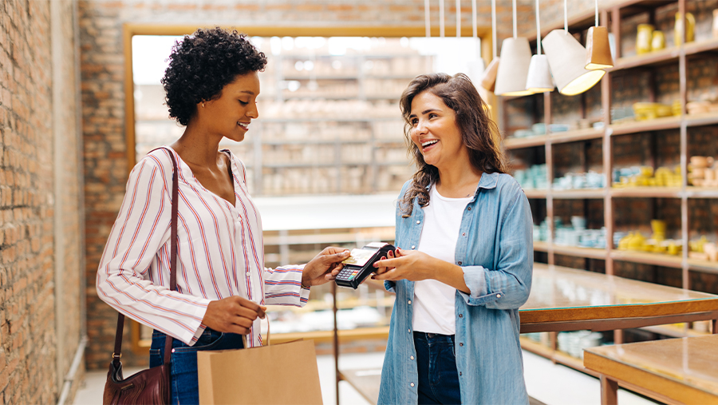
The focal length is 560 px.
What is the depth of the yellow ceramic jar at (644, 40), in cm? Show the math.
Edges: (645, 23), (643, 53)
Real size ~ 23.5 cm
Apparent size = sqrt((645 - 643)**2 + (53 - 23)**2) = 30 px
Depth = focal length * real size / apparent size = 560 * 23.5 / 30 = 438.7 cm
